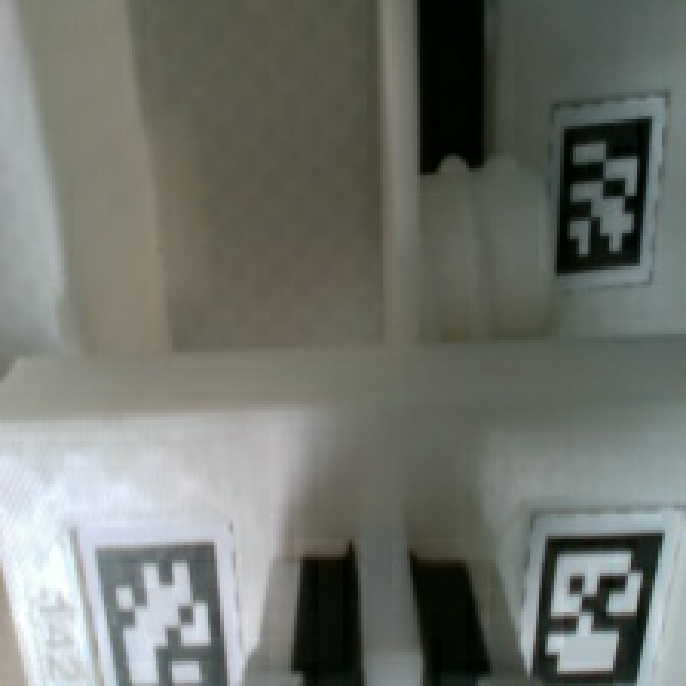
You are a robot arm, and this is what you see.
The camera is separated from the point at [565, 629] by 7.8 cm.
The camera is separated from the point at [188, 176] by 12.3 cm.
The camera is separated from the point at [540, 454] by 7.1 cm.
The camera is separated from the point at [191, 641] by 7.9 cm.
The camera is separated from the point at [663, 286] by 11.7 cm.
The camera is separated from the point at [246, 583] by 7.6 cm.
